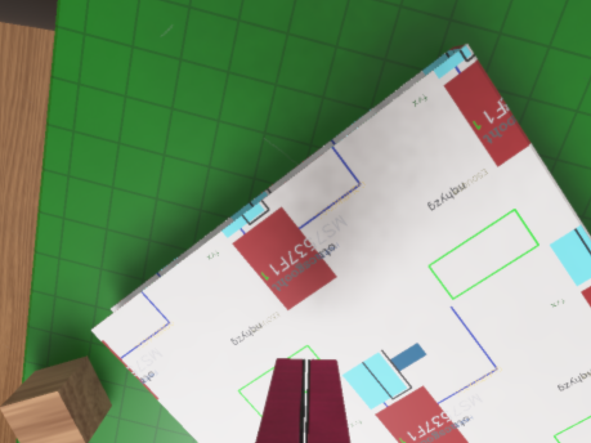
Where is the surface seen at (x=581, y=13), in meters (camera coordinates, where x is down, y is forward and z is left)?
(-0.067, 0.170, -0.092)

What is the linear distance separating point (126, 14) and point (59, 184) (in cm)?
6.7

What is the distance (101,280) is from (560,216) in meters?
0.170

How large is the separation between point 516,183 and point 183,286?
11.8 cm

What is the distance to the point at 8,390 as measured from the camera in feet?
4.040

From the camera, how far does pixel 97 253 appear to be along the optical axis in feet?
0.663

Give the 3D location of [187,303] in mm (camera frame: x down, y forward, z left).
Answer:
(30, 185, 39)

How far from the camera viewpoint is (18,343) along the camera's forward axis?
1.194 m

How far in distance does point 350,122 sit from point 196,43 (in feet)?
0.196

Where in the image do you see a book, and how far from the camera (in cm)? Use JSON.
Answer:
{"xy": [437, 331], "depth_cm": 18.2}

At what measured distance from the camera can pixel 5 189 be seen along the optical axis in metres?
1.094

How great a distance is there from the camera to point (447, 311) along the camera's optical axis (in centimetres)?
18.0

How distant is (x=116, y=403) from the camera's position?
0.221 meters

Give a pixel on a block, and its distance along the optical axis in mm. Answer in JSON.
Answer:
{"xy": [57, 408], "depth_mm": 193}

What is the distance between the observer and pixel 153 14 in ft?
0.583

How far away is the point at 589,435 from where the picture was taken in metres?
0.190
